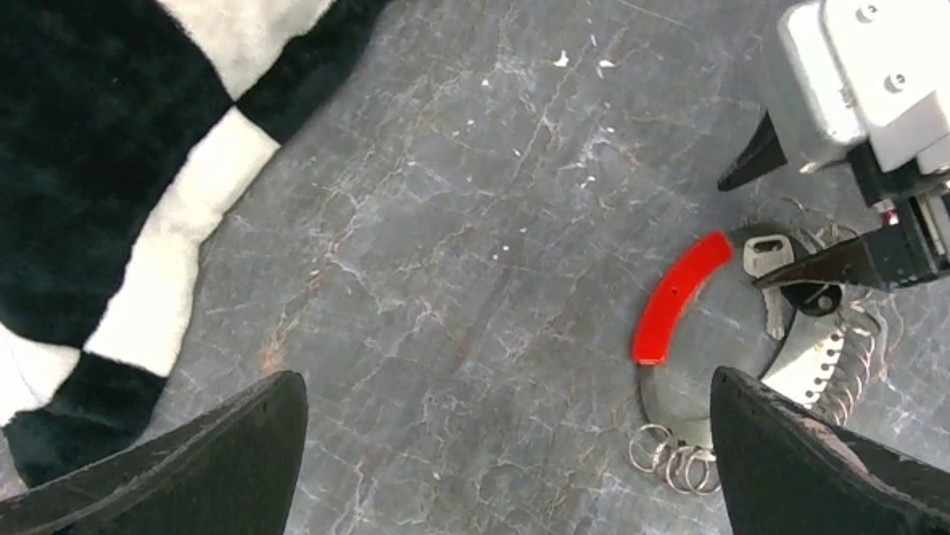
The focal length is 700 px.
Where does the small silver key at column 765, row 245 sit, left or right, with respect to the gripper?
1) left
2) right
2
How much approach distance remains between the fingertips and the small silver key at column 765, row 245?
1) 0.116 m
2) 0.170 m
2
